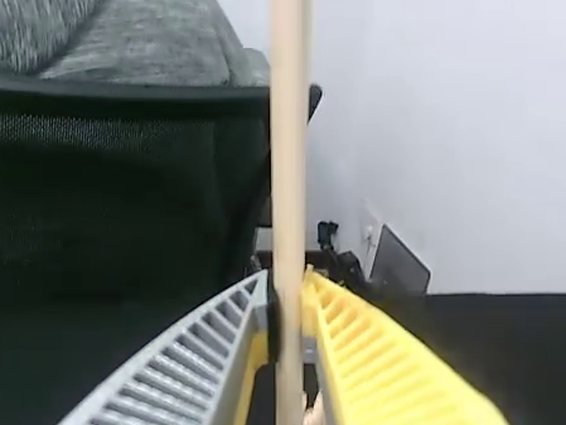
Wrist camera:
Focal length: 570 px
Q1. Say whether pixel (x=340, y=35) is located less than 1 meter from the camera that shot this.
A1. no

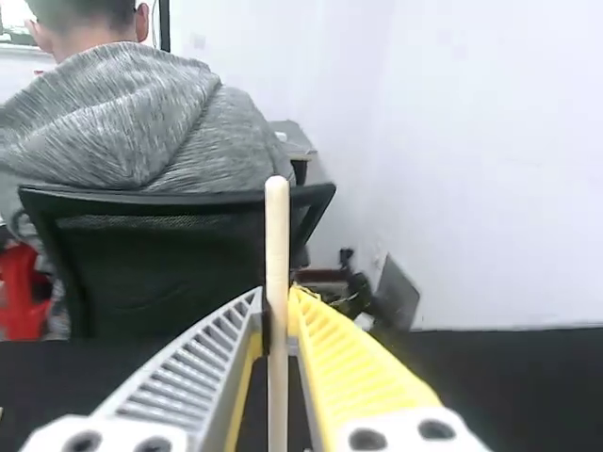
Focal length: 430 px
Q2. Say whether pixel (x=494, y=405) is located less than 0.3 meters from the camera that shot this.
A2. no

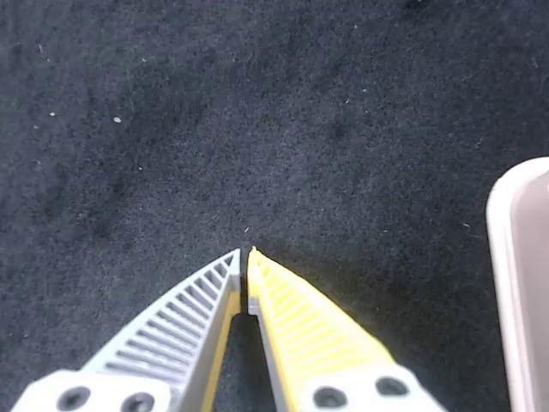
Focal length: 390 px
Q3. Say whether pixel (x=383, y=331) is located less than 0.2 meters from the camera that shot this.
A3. yes

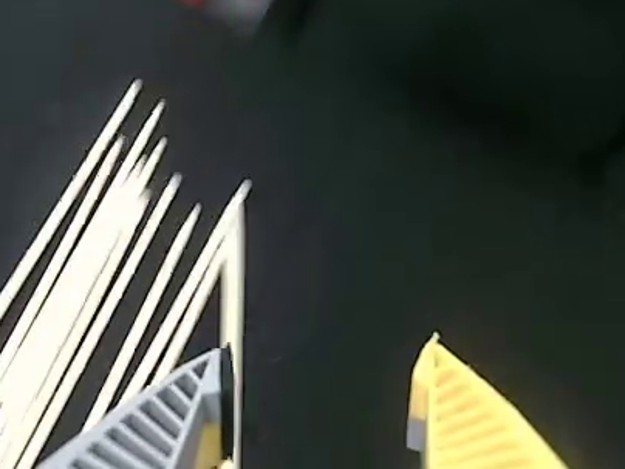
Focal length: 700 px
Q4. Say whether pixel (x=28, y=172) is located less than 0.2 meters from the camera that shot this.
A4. no

